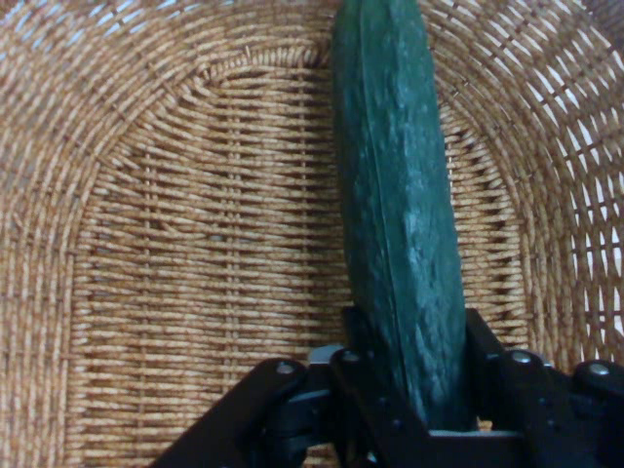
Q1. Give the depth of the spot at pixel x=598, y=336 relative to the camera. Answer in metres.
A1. 0.208 metres

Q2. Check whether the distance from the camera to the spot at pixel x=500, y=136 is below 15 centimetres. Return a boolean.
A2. false

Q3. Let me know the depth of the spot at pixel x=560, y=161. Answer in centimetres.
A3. 22.0 centimetres

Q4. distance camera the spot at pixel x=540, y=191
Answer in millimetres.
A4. 225 millimetres

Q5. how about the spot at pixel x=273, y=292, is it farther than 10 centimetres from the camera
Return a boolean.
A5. true

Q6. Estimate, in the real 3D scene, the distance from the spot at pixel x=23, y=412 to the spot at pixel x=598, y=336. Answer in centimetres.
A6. 20.0 centimetres

